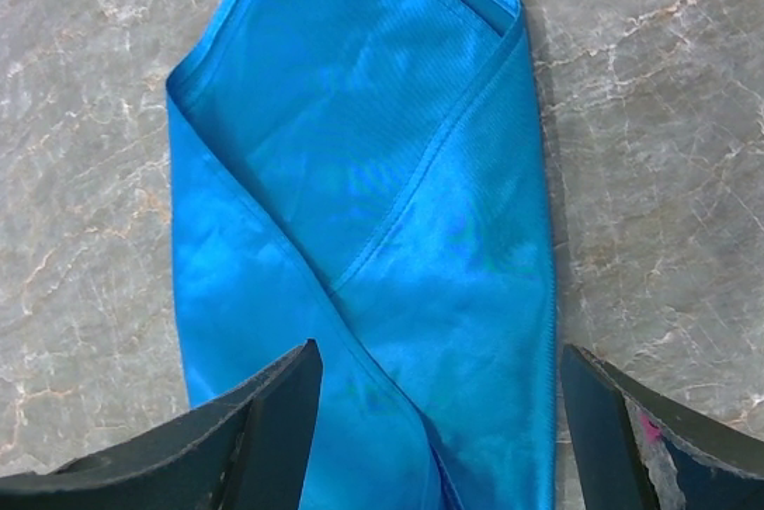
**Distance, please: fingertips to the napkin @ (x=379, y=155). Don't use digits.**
one hundred forty-six millimetres

